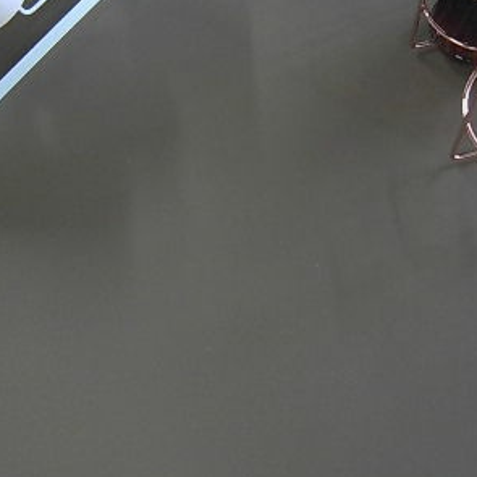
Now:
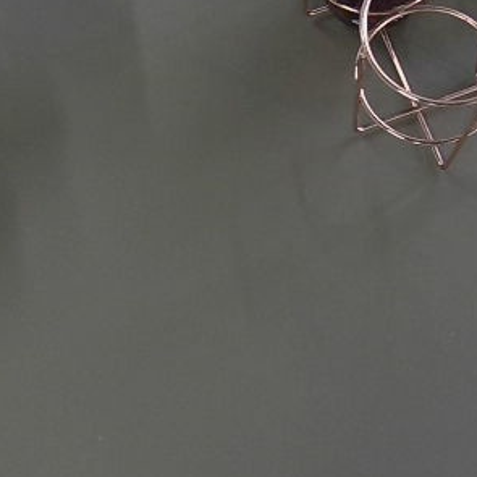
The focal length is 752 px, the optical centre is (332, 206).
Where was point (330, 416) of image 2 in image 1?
[410, 426]
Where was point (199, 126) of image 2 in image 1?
[304, 142]
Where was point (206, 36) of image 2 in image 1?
[315, 59]
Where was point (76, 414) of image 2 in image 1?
[171, 401]
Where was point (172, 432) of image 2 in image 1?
[259, 427]
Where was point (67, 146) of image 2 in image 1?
[179, 150]
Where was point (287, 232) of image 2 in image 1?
[379, 247]
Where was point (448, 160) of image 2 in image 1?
out of view
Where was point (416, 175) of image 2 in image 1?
out of view
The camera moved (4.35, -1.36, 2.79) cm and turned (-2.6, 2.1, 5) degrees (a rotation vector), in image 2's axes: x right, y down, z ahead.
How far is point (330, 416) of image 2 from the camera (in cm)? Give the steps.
In image 1: (410, 426)
Lens distortion: small
With the camera's turn undone = (410, 426) rotated by (2.6, -2.1, -5) degrees = (399, 382)
Parallax in x = 399 − 330 = 69 px
Pixels from centre = 399 − 332 = 67 px
Depth = (focal length × move right − pixels from centre × move ahead) / parallax = (752 × 4.35 − 67 × 2.79) / 69 = (3271.2 − 186.93) / 69 = 3084.27 / 69 = 44.7 cm
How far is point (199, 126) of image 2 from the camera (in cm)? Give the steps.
In image 1: (304, 142)
Lens distortion: small
With the camera's turn undone = (304, 142) rotated by (2.6, -2.1, -5) degrees = (269, 111)
Parallax in x = 269 − 199 = 70 px
Pixels from centre = 269 − 332 = -63 px
Depth = (focal length × move right − pixels from centre × move ahead) / parallax = (752 × 4.35 − (-63) × 2.79) / 70 = (3271.2 − (-175.77)) / 70 = 3446.97 / 70 = 49.2 cm
